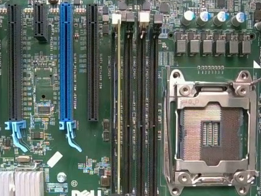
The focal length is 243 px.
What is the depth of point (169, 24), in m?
0.195
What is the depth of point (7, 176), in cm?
19.0
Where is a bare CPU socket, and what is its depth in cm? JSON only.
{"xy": [212, 132], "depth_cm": 19.7}
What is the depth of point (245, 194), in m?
0.199
